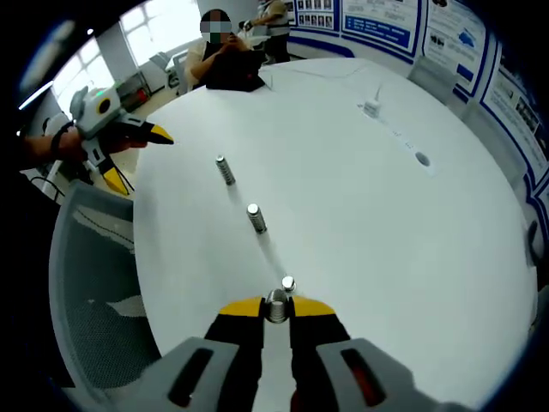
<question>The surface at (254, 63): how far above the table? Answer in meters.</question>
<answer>0.083 m.</answer>
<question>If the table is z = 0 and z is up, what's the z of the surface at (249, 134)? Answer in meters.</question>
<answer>0.000 m.</answer>
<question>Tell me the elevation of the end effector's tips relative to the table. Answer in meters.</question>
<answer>0.087 m.</answer>
